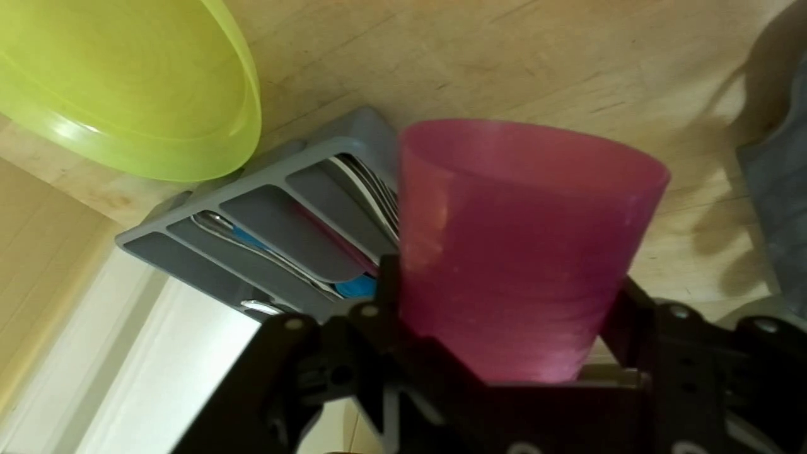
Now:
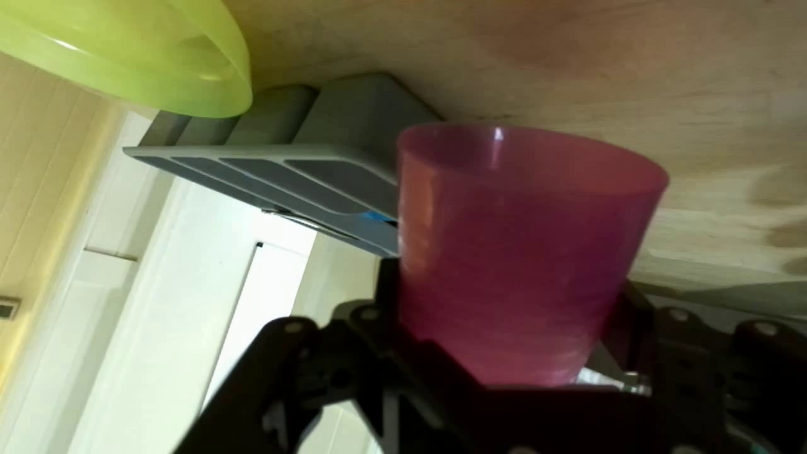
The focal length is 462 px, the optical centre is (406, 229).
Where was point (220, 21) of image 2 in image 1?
[245, 60]
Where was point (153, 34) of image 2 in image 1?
[177, 103]
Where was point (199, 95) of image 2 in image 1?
[206, 158]
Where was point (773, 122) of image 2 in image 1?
[651, 92]
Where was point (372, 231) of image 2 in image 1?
hidden
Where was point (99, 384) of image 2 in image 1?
out of view
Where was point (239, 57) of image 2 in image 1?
[255, 92]
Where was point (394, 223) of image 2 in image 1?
hidden
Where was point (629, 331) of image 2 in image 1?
on the gripper
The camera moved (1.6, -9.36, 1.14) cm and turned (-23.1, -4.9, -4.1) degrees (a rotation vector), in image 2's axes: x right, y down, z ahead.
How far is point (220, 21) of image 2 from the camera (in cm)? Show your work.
Match in image 1: (245, 60)
Lens distortion: small
With the camera's turn undone = (245, 60) rotated by (23.1, 4.9, 4.1) degrees = (273, -209)
Shift in y = -209 - 21 = -230 px
Pixels from centre = -209 - 229 = -438 px
Depth = (focal length * move down - pixels from centre * move ahead) / shift = (462 * (-9.36) - (-438) * 1.14) / (-230) = (-4324.32 - (-499.32)) / (-230) = -3825 / (-230) = 16.6 cm
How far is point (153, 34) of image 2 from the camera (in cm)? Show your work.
Match in image 1: (177, 103)
Lens distortion: small
With the camera's turn undone = (177, 103) rotated by (23.1, 4.9, 4.1) degrees = (197, -145)
Shift in y = -145 - 34 = -179 px
Pixels from centre = -145 - 229 = -374 px
Depth = (focal length * move down - pixels from centre * move ahead) / shift = (462 * (-9.36) - (-374) * 1.14) / (-179) = (-4324.32 - (-426.36)) / (-179) = -3897.96 / (-179) = 21.8 cm
